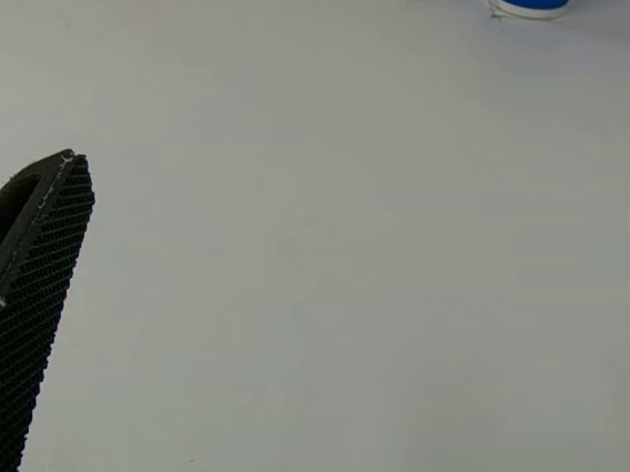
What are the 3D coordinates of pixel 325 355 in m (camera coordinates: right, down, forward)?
(0.004, 0.044, 0.271)

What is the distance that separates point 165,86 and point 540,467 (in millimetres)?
278

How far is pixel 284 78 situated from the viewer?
1.390 ft

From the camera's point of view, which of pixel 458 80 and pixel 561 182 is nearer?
pixel 561 182

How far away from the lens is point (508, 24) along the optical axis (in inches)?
19.97

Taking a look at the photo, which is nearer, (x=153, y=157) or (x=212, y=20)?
(x=153, y=157)

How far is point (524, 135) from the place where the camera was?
0.396m

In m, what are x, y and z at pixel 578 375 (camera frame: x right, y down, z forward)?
(0.098, 0.052, 0.273)

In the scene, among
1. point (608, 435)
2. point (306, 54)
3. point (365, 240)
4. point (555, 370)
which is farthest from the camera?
point (306, 54)

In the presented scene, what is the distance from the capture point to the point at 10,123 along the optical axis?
365mm

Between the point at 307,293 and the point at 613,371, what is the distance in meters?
0.120

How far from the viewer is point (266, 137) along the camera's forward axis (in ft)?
1.227

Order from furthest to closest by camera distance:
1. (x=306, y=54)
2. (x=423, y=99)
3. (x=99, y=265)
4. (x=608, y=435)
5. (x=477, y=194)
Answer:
(x=306, y=54) > (x=423, y=99) > (x=477, y=194) > (x=99, y=265) > (x=608, y=435)

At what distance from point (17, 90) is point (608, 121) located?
13.17 inches

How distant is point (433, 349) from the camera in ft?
0.908

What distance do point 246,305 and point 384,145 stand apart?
0.134 m

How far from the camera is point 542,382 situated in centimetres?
26.9

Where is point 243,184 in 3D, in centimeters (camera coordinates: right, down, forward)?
(-3.4, -2.5, 34.3)

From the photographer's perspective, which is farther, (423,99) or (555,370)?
(423,99)

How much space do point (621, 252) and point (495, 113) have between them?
0.391ft

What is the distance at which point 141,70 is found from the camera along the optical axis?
41.7 cm

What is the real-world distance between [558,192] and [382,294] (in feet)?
0.398

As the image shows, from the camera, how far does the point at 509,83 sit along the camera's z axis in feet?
1.449
